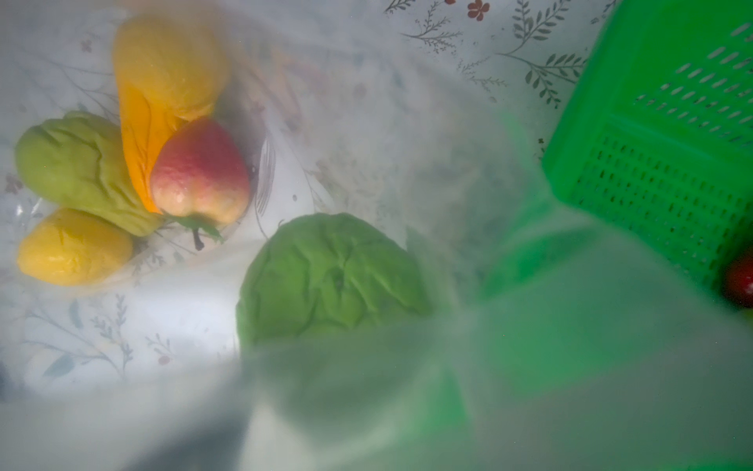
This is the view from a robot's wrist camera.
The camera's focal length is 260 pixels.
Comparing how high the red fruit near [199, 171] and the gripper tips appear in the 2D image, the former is higher.
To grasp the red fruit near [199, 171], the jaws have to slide left.
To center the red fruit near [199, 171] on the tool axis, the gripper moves 10.4 centimetres to the left and 4.1 centimetres up.
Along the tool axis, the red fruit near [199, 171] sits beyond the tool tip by 10.9 centimetres.
